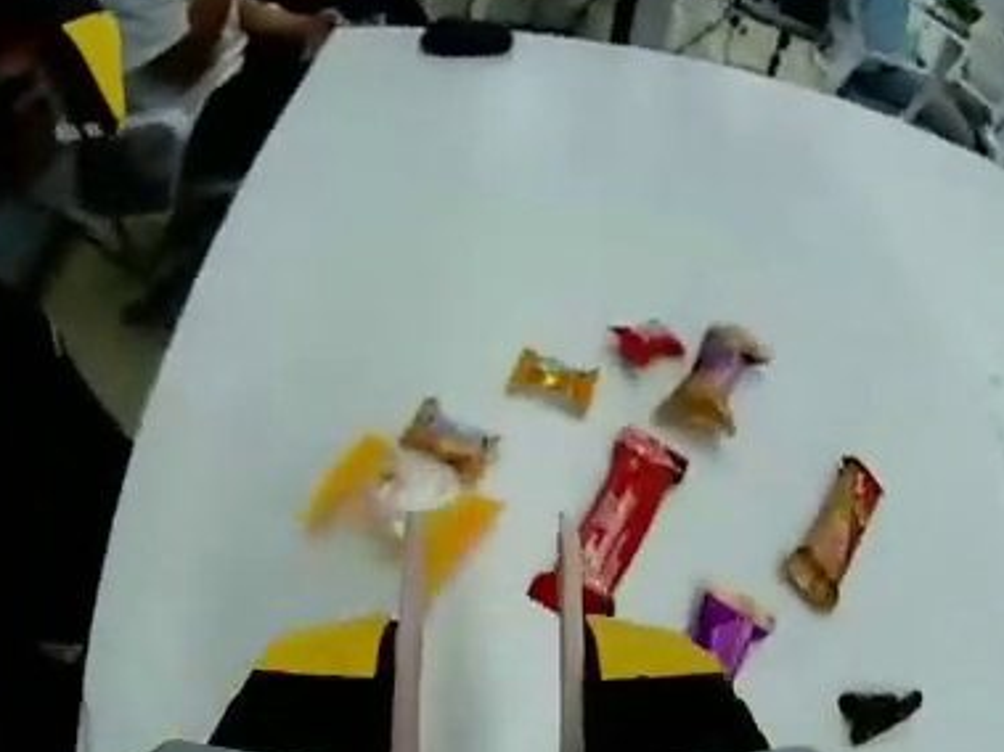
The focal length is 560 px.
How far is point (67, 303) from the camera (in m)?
1.209
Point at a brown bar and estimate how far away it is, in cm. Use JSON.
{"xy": [833, 528], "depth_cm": 23.3}
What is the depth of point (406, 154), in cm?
40.3
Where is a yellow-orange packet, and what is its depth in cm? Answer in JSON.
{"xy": [401, 488], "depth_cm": 22.8}
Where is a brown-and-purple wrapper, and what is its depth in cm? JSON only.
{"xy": [713, 379], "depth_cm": 27.1}
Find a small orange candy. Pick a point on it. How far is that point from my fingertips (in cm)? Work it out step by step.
Where the fingertips would meet: pixel (536, 591), depth ≈ 12.8 cm
Small orange candy: pixel (554, 379), depth ≈ 28.0 cm
Forward = object depth - fingertip depth = 28.0 - 12.8 = 15.2 cm
Right of the fingertips ≈ 2.1 cm
Down from the fingertips ≈ -4.7 cm
Straight-line distance = √(forward² + right² + down²) = √(15.2² + 2.1² + (-4.7)²) = 16.0 cm
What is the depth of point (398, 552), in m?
0.229
